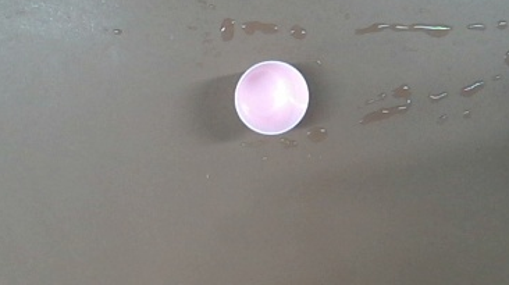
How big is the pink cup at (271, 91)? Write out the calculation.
Physical span ~ 8.2 cm
Endpoints: (271, 61), (271, 134)
Apparent span = 134 - 61 = 73 px
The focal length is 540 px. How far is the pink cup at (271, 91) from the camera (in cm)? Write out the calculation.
Depth = focal length * physical span / apparent span = 540 * 8.2 / 73 = 60.7 cm
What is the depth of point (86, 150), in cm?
65.5
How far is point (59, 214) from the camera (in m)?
0.674
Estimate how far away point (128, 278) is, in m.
0.697
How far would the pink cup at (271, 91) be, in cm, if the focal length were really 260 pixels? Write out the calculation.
Depth = focal length * physical span / apparent span = 260 * 8.2 / 73 = 29.2 cm
